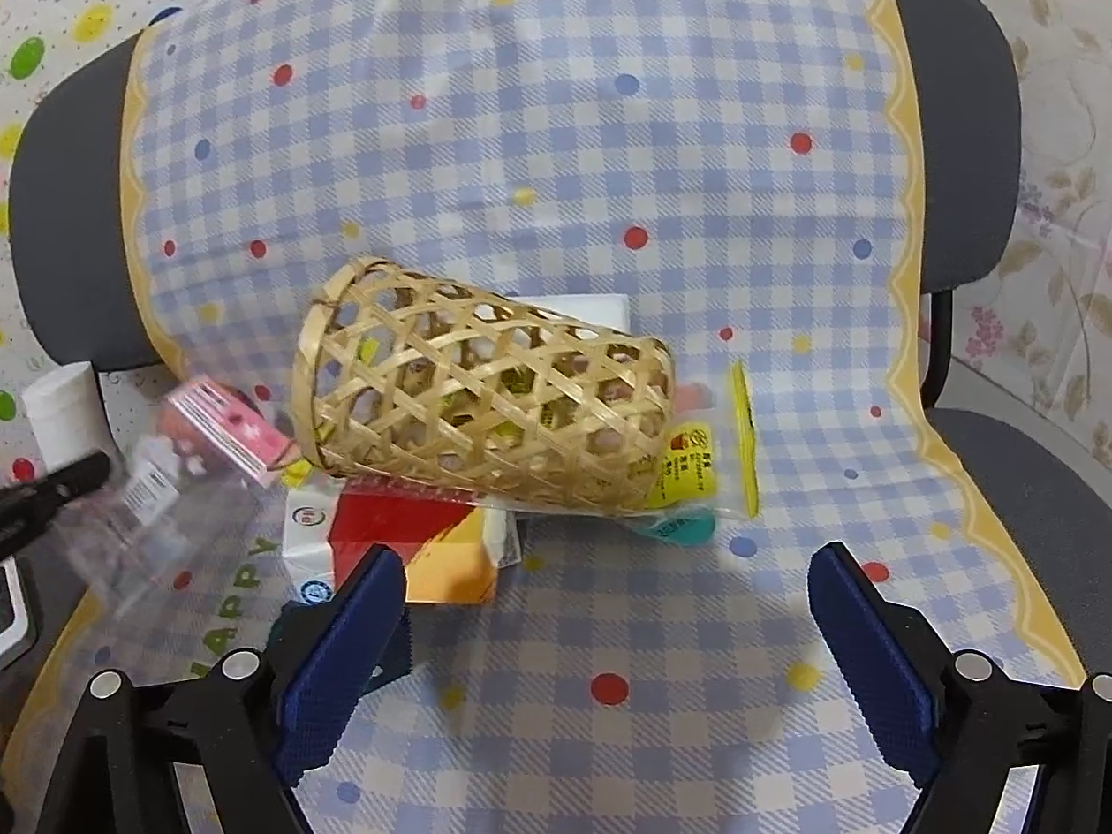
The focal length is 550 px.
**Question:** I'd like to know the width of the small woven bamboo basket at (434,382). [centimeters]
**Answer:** About 7.5 centimeters across.

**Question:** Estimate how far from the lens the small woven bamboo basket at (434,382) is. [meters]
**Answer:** Its depth is about 0.178 meters.

